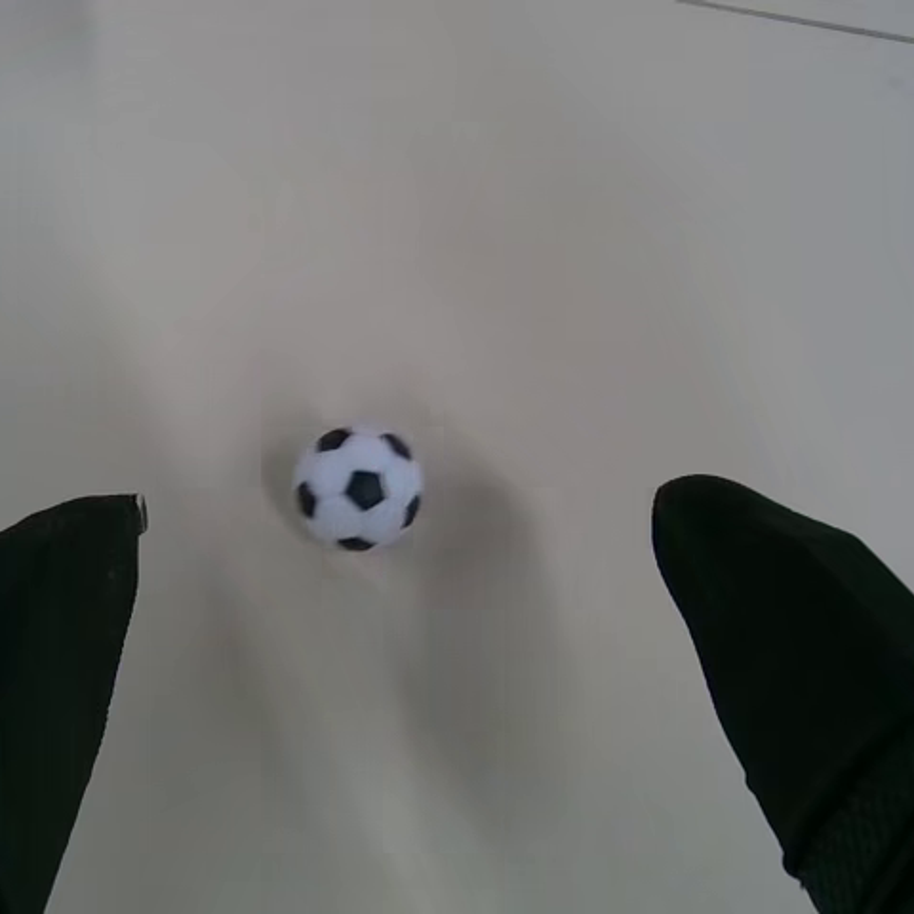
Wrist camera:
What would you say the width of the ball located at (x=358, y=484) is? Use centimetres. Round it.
about 2 centimetres
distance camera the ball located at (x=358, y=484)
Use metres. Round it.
about 0.12 metres
